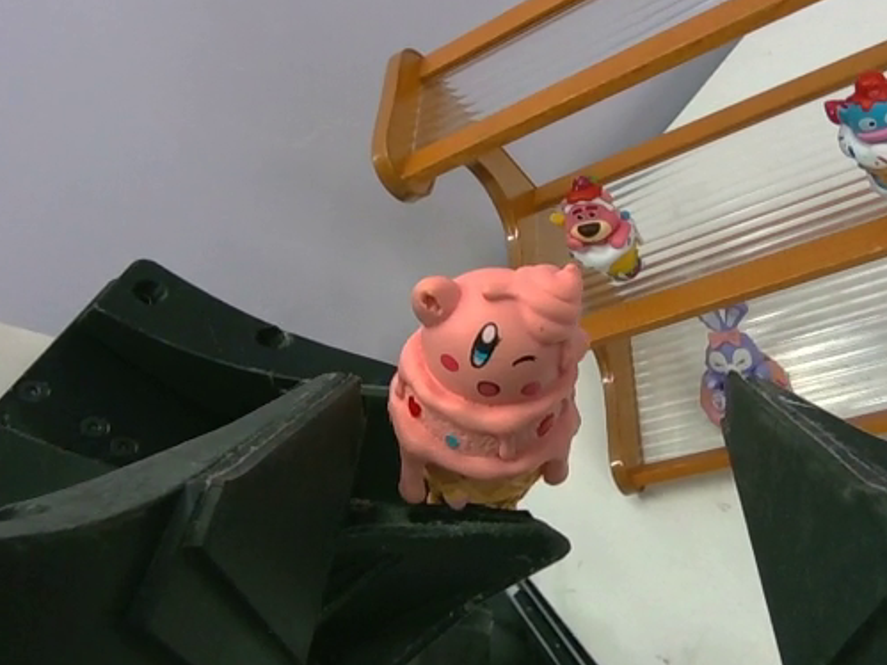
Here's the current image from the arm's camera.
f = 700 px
distance from fingertips to the cake toy at [480, 404] = 2.3 cm
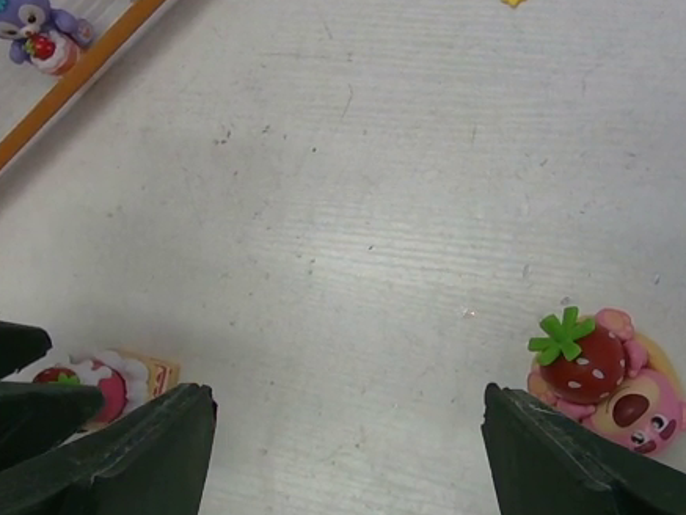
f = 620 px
distance from fingertips to the purple bunny at [16, 10] = 30.7 cm
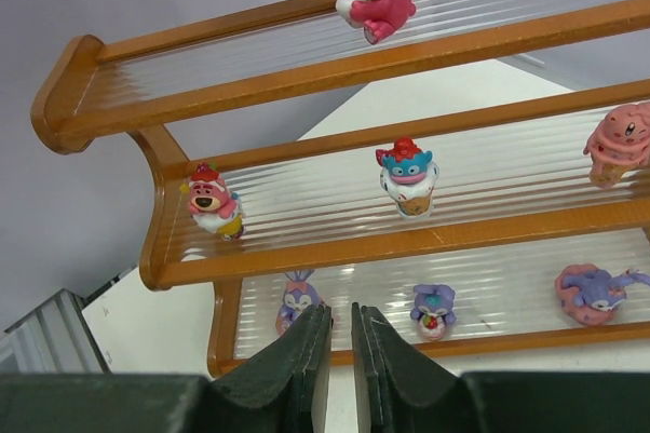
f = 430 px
distance from fingertips to the pink bear toy at [620, 145] = 24.3 cm
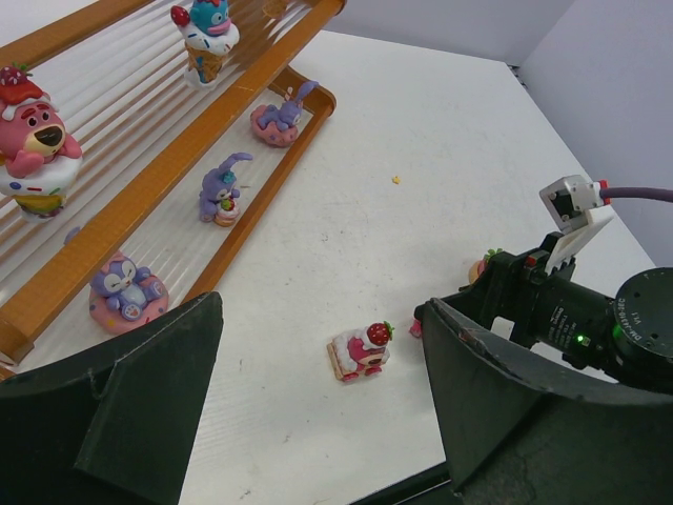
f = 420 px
distance from fingertips to the cake toy at [40, 155] = 14.6 cm
